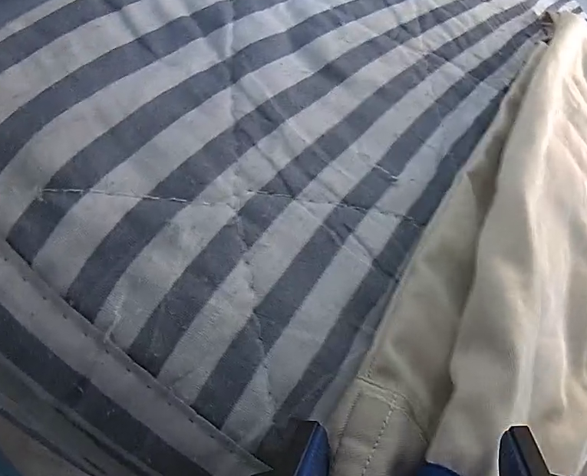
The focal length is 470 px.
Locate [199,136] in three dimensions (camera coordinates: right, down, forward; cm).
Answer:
(-2.8, -2.9, 13.2)

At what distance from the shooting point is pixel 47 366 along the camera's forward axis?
9.5cm

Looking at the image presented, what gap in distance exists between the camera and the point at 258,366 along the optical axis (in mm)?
118

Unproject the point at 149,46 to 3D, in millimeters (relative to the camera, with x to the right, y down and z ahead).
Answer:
(-45, -57, 129)

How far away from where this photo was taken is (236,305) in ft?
0.398

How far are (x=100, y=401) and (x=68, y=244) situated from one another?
36 millimetres

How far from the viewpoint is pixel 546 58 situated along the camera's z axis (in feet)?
0.906

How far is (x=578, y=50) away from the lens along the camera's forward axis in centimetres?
31.8

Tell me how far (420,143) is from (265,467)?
0.140 m

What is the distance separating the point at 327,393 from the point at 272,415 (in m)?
0.018

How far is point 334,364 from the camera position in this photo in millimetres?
130

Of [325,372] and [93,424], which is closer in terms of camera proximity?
[93,424]

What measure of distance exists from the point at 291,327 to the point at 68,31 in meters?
0.106

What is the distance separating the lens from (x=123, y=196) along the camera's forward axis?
0.114 metres

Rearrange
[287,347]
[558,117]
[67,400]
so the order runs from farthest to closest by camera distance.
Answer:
1. [558,117]
2. [287,347]
3. [67,400]

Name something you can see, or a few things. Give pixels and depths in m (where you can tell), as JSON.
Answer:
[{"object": "large cream garment", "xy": [549, 262]}, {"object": "blue-and-white striped quilt", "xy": [166, 139], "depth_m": 0.125}]

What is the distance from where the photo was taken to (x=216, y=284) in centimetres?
12.0

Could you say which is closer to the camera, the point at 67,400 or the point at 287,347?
the point at 67,400
